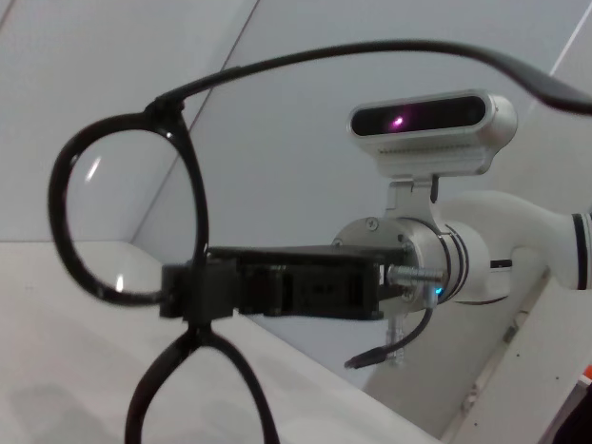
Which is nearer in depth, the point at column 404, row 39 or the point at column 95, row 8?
The point at column 95, row 8

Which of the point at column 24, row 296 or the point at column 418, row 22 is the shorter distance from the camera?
The point at column 24, row 296

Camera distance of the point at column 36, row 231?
Around 64.3cm

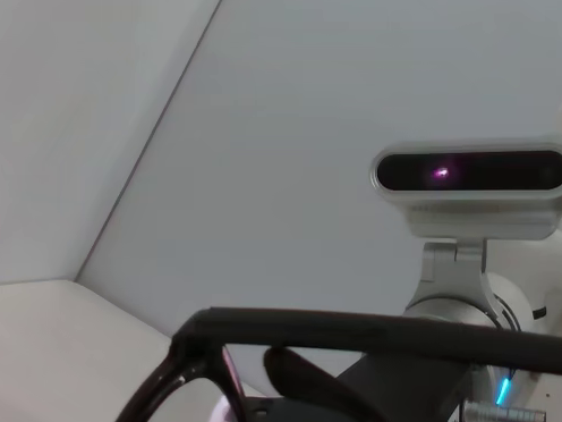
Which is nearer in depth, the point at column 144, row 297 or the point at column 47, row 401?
The point at column 47, row 401

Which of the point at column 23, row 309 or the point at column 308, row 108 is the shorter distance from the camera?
The point at column 23, row 309

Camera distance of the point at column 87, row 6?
Around 60.1cm

